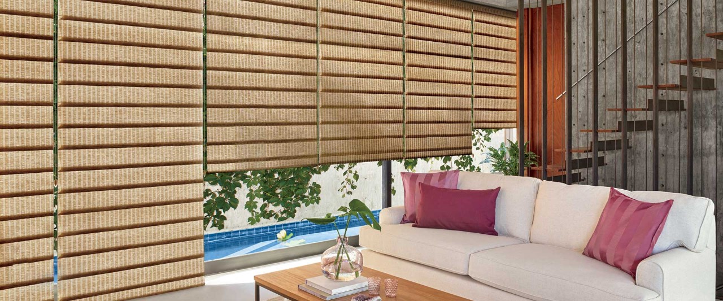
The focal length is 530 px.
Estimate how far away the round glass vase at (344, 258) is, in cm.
277.1
